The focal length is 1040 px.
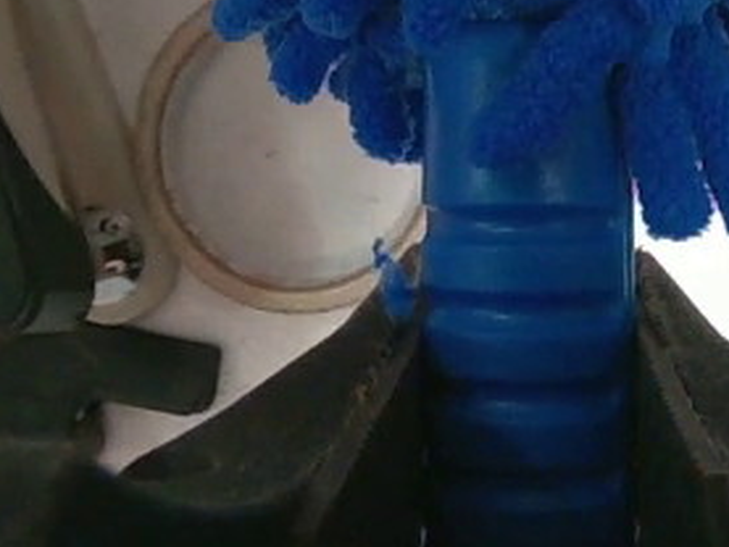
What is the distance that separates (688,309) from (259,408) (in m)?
0.051

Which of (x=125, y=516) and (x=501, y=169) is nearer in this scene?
(x=125, y=516)

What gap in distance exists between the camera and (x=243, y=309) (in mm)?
310

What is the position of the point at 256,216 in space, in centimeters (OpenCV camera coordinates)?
(-3.0, -1.7, 30.2)

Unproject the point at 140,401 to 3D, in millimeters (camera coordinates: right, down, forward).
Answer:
(-62, 35, 313)

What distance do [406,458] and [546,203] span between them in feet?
0.102

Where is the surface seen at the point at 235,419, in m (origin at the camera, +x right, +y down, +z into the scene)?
(-0.010, 0.012, 0.092)

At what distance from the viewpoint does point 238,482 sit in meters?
0.074

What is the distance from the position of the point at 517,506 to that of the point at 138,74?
0.222 meters

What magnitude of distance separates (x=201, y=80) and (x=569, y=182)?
20.4cm

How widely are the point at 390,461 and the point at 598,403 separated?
32mm

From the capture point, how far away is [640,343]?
10.6 centimetres

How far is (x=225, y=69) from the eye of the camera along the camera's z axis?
0.970 feet

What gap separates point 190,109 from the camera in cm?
30.1

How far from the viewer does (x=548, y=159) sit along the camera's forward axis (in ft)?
0.364

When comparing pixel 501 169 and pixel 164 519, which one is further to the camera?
pixel 501 169

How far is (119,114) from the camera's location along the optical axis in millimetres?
307

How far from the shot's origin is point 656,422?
91mm

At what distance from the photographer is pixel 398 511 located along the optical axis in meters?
0.100

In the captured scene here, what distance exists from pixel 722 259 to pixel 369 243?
9.7cm
